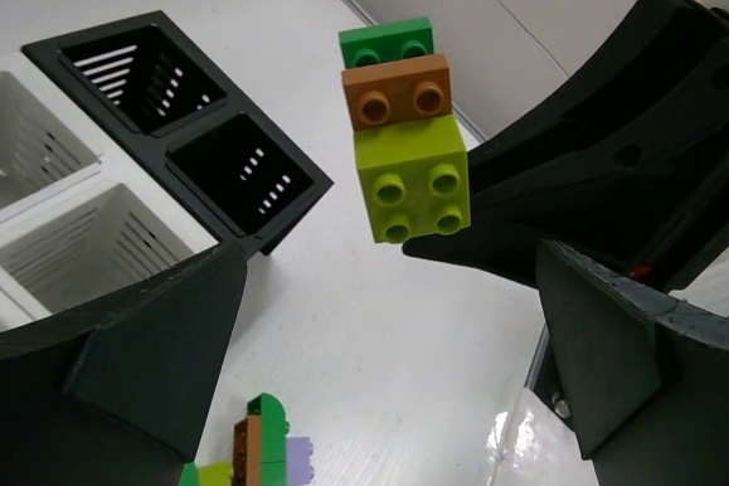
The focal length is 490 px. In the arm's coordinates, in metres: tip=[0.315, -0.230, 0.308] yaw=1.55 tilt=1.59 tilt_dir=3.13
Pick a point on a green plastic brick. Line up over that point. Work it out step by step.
Green plastic brick: pixel (412, 164)
Where the gripper would land: (162, 451)
Gap right in the image ≈ -0.007 m, after correcting for the viewing angle (in raw pixels, the point is right of the landing spot)
Gap up in the image ≈ 0.012 m
Image right, in the arm's axes = (cos(yaw), sin(yaw)) = (cos(1.55), sin(1.55)) = (0.021, 1.000)
Image up, in the arm's axes = (-sin(yaw), cos(yaw)) = (-1.000, 0.021)
Move = gap right × image right + gap up × image up = -0.007 × (0.021, 1.000) + 0.012 × (-1.000, 0.021) = (-0.012, -0.007) m
Goal = tip + move = (0.315, -0.230) + (-0.012, -0.007) = (0.303, -0.237) m
Length of the move = √((-0.012)² + (-0.007)²) = 0.014 m
Lined up before the move (within 0.02 m)? 0.014 < 0.02, so yes
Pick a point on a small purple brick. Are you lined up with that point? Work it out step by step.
Small purple brick: pixel (297, 447)
Where the gripper would land: (162, 451)
Gap right in the image ≈ 0.088 m
Gap up in the image ≈ 0.009 m
Image right, in the arm's axes = (cos(yaw), sin(yaw)) = (cos(1.55), sin(1.55)) = (0.021, 1.000)
Image up, in the arm's axes = (-sin(yaw), cos(yaw)) = (-1.000, 0.021)
Move = gap right × image right + gap up × image up = 0.088 × (0.021, 1.000) + 0.009 × (-1.000, 0.021) = (-0.007, 0.088) m
Goal = tip + move = (0.315, -0.230) + (-0.007, 0.088) = (0.308, -0.142) m
Length of the move = √((-0.007)² + 0.088²) = 0.088 m
Lined up (within 0.02 m)? 0.088 ≥ 0.02, so no
